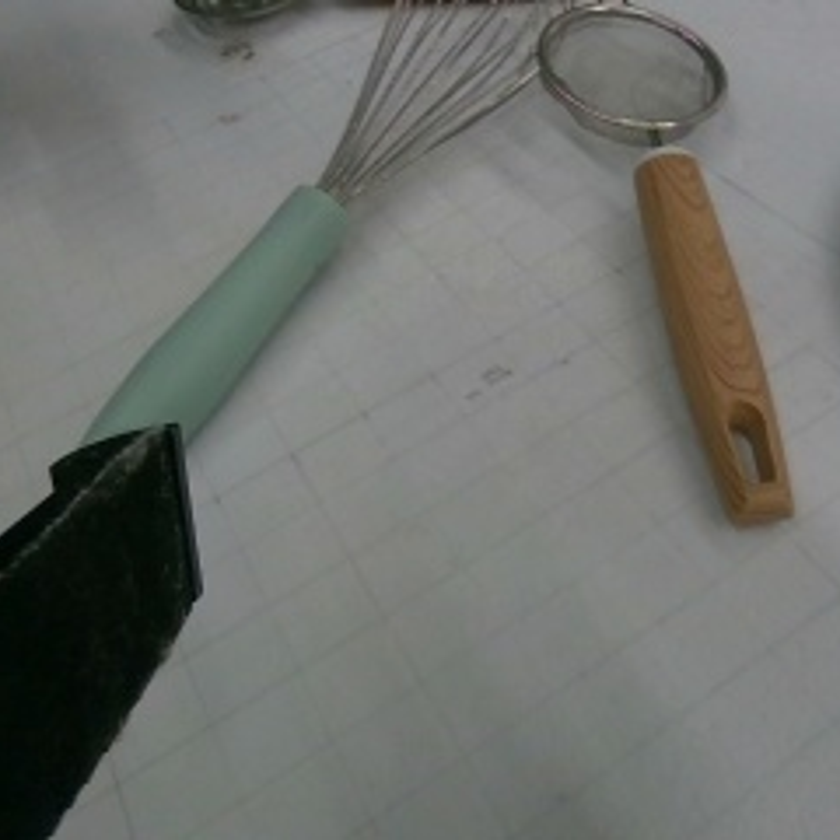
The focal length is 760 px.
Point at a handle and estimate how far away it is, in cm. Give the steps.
Pixel: (705, 316)
Edges: (672, 346), (750, 326)
Span in pixels = √((750 - 672)² + (346 - 326)²) = 81 px
Real span ≈ 2.1 cm
Distance = focal length · real span / span in pixels = 760 · 2.1 / 81 = 19.7 cm
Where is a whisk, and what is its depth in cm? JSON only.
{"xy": [453, 64], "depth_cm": 32.9}
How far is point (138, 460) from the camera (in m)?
0.08
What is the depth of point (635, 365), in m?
0.23
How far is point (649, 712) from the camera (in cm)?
17.0
